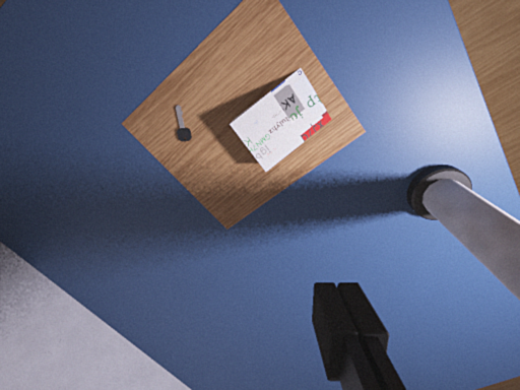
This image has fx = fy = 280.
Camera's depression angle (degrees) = 64
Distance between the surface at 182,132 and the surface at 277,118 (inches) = 6
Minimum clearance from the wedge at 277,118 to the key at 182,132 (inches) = 3
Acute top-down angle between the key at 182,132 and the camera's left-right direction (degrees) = 85
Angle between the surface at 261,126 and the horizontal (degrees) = 18
